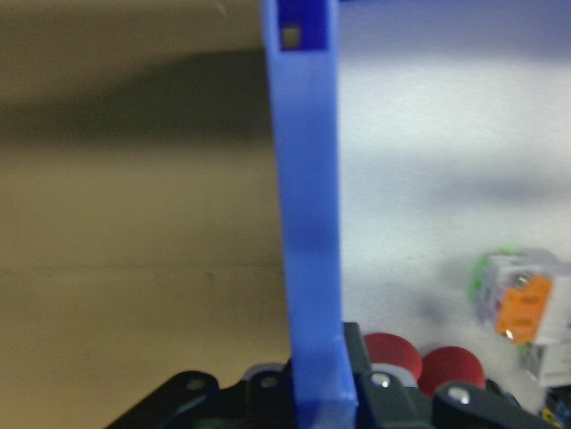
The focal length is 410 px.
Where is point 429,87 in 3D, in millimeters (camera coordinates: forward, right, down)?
(207, 71, -64)

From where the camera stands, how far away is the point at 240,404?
0.10 meters

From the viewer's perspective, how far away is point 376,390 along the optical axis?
0.345 feet

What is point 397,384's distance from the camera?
109mm

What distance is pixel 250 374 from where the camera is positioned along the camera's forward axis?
118 millimetres

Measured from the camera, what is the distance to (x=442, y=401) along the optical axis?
10.1cm

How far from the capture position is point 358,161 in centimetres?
22.0

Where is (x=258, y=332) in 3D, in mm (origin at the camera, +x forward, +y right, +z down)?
(271, -20, 77)

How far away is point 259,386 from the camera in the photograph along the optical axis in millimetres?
111

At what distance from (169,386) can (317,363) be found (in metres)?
0.04

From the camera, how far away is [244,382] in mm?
113

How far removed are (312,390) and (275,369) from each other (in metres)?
0.02

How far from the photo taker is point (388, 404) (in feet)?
0.33

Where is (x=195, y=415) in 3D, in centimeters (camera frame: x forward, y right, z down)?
(10.3, -2.3, 5.0)
